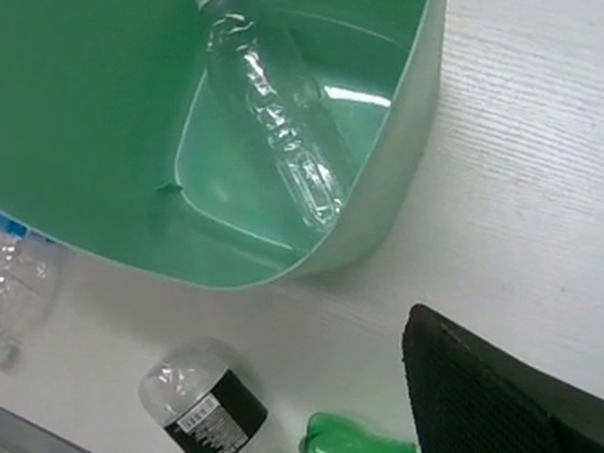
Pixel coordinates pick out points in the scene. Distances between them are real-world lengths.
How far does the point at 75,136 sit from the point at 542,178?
30.3 centimetres

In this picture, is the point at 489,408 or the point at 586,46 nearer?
the point at 489,408

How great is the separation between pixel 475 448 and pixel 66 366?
50.3 cm

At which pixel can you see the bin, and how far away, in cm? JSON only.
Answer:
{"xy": [53, 59], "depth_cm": 38.1}

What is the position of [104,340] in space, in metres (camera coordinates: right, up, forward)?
(-0.156, -0.090, 0.552)

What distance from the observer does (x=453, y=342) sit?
12.2 cm

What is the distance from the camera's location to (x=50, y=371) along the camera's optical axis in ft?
1.840

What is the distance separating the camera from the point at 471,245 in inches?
19.64

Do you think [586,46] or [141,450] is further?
[141,450]

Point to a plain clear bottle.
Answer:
(272, 125)

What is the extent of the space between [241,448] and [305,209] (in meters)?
0.161

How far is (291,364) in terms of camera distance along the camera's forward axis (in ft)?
1.705

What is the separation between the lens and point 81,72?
0.408 metres

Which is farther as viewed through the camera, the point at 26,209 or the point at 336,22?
the point at 336,22

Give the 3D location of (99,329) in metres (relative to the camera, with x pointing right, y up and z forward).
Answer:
(-0.161, -0.082, 0.553)

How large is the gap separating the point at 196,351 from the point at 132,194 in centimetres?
11.6

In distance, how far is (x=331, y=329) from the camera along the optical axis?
51.5cm

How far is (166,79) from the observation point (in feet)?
1.680

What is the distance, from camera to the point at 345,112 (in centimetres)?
51.9
